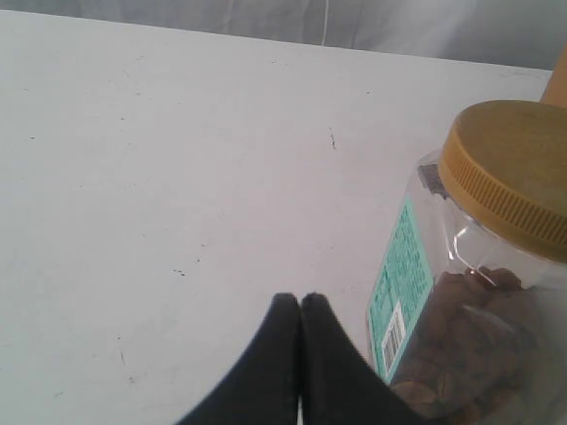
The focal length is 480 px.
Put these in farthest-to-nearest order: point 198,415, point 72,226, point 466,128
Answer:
point 72,226
point 466,128
point 198,415

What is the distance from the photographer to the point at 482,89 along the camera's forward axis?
0.635m

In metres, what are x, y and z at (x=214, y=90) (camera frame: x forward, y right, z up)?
(0.538, -0.077, 0.136)

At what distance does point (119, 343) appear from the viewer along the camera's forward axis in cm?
28.2

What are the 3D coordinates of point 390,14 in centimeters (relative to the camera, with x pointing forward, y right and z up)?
(72.5, 16.3, 30.0)

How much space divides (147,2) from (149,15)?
0.018 meters

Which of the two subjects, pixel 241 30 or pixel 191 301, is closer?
pixel 191 301

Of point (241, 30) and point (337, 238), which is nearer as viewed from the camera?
point (337, 238)

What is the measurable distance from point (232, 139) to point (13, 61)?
27.4 centimetres

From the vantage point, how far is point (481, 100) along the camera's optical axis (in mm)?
606

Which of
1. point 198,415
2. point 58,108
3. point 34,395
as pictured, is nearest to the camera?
point 198,415

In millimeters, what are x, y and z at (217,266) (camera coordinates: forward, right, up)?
(335, -46, -37)

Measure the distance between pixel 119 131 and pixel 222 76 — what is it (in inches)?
6.53

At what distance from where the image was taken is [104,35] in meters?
0.618

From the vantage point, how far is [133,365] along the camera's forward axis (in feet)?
0.894

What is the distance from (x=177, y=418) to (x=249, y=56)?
484 millimetres

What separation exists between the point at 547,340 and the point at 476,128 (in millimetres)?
89

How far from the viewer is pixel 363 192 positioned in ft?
1.387

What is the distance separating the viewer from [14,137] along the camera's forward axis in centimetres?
42.5

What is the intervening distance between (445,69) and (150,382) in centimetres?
58.5

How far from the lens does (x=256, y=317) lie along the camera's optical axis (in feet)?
1.003

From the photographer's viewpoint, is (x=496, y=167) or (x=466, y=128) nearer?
(x=496, y=167)

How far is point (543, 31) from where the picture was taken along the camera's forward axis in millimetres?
722
